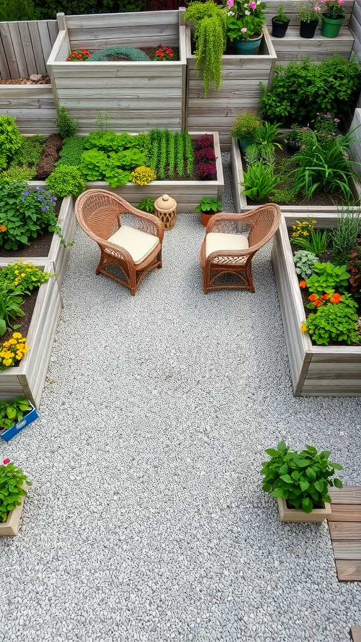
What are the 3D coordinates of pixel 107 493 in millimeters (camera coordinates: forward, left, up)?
(3449, 524, -1234)

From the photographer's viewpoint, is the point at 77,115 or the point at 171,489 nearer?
the point at 171,489

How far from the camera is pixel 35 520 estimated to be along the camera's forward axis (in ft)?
10.9

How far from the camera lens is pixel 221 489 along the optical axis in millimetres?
3457

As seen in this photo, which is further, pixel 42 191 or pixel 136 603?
pixel 42 191

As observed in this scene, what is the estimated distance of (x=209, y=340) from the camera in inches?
174

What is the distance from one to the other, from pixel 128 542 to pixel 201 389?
1.35m

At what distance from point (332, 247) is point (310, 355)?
57.9 inches

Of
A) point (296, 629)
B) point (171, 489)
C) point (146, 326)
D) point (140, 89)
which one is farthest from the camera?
point (140, 89)

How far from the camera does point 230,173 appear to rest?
20.2ft

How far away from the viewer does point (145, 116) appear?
19.0 ft

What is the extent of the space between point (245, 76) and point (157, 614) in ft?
18.2

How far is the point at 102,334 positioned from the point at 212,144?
293 cm

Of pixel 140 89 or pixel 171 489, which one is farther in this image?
pixel 140 89

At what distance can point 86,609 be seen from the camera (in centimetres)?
294

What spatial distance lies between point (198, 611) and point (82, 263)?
344 centimetres

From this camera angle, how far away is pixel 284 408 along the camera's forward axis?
392cm

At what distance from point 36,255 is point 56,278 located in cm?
39

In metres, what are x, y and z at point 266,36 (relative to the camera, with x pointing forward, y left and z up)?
(5.91, -1.05, 3.50)

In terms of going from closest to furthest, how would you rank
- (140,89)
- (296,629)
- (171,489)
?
(296,629) → (171,489) → (140,89)

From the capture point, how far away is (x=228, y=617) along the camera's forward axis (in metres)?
2.90

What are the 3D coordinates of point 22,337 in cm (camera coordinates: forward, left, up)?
(377, 124, -13)

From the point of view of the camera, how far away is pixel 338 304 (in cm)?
397
